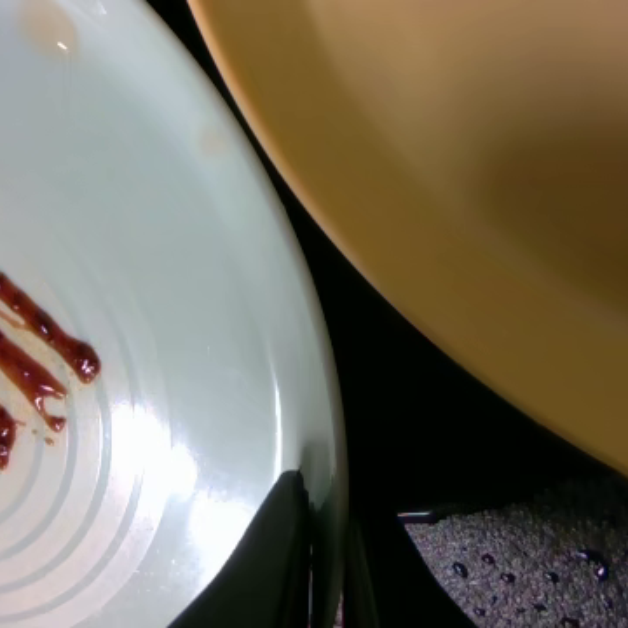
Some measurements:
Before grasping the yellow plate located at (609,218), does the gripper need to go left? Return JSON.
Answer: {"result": false}
